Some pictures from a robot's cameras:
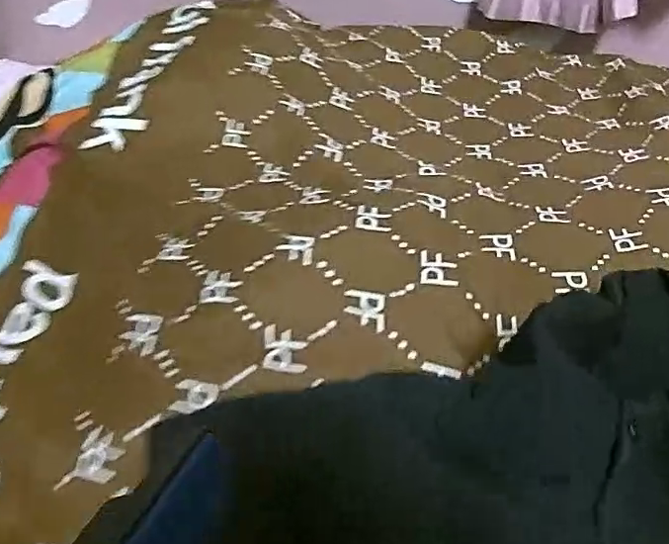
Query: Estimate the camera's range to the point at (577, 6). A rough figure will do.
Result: Looks like 80 centimetres.
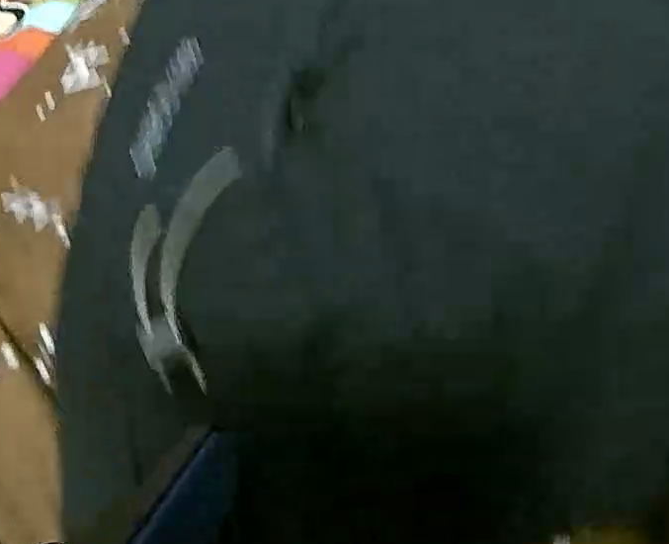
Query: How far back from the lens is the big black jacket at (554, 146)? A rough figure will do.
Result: 13 centimetres from the camera.
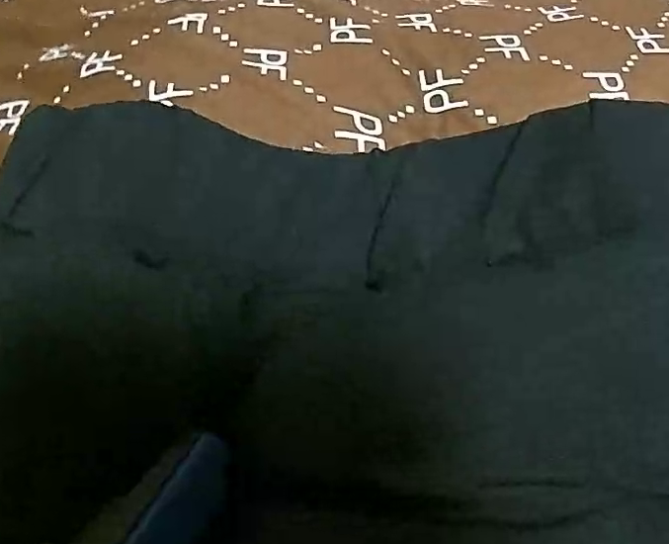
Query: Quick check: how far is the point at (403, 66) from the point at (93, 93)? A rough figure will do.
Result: I'd say 18 centimetres.
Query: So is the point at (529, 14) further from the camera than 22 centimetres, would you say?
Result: yep
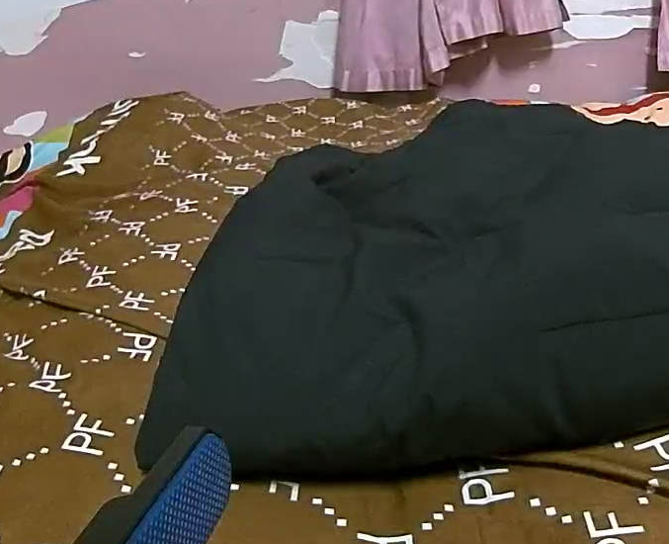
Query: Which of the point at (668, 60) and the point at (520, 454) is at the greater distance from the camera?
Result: It's the point at (668, 60).
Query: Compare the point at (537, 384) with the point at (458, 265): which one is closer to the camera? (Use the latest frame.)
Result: The closer one is the point at (537, 384).
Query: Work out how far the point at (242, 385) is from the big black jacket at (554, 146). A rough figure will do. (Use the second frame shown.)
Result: roughly 9 centimetres
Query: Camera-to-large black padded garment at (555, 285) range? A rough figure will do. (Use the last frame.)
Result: 27 centimetres.
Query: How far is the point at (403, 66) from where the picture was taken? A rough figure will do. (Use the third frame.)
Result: Somewhere near 35 centimetres.
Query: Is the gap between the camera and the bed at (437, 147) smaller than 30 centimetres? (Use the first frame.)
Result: nope
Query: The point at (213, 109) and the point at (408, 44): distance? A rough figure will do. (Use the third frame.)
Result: Close to 14 centimetres.
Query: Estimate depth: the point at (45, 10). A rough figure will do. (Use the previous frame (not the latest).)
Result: The point at (45, 10) sits about 47 centimetres away.
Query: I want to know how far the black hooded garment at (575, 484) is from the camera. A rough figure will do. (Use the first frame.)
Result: 29 centimetres or so.
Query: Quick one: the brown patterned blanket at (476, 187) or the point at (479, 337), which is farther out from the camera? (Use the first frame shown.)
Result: The brown patterned blanket at (476, 187), I'd say.
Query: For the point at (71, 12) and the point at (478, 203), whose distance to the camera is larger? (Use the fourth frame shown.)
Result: The point at (71, 12) is the farther one.
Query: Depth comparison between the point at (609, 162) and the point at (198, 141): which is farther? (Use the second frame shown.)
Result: Looks like the point at (198, 141).
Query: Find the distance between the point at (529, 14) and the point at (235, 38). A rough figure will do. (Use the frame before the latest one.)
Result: Around 21 centimetres, point to point.
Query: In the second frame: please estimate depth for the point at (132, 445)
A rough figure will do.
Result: Depth: 14 centimetres.
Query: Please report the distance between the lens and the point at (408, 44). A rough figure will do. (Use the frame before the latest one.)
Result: About 37 centimetres.
